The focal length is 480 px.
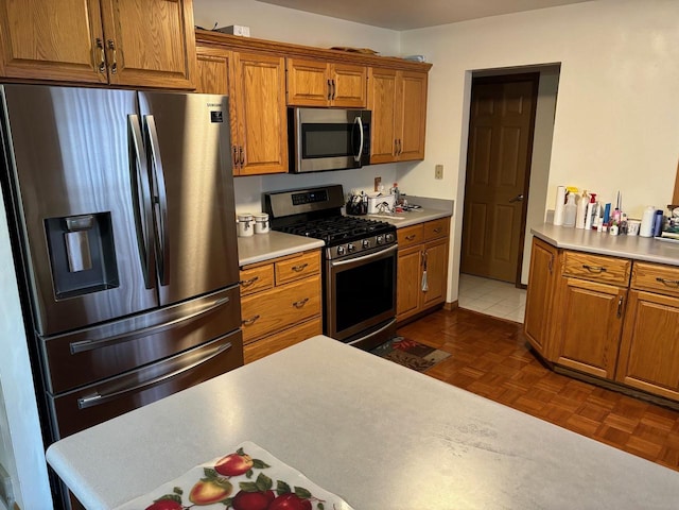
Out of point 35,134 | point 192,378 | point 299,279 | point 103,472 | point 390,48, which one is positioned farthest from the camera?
point 390,48

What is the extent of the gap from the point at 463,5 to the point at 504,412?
314 cm

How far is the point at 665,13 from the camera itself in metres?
3.03

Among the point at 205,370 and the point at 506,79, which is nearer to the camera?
the point at 205,370

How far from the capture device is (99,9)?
6.16ft

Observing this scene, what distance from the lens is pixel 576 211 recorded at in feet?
11.5

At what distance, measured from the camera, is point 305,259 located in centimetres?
298

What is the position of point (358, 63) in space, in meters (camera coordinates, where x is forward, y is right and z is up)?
(3.53, 0.14, 1.40)

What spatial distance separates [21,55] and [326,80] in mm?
1978

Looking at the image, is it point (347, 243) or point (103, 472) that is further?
point (347, 243)

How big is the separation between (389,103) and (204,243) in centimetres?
225

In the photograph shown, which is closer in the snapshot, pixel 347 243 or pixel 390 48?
pixel 347 243

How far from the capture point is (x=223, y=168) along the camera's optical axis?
227 centimetres

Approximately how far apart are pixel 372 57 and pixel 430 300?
6.72 ft

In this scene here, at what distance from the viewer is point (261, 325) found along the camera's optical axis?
9.16ft

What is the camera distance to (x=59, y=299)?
1804 millimetres

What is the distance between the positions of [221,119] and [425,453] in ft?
5.73

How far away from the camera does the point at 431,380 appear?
1295mm

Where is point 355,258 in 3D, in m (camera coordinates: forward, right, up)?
(3.28, 0.11, -0.03)

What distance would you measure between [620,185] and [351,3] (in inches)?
88.3

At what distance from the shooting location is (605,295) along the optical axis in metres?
2.95

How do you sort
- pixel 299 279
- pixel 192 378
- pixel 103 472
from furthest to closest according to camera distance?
pixel 299 279
pixel 192 378
pixel 103 472

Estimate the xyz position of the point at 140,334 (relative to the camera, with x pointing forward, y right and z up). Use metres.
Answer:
(2.04, -0.84, -0.33)
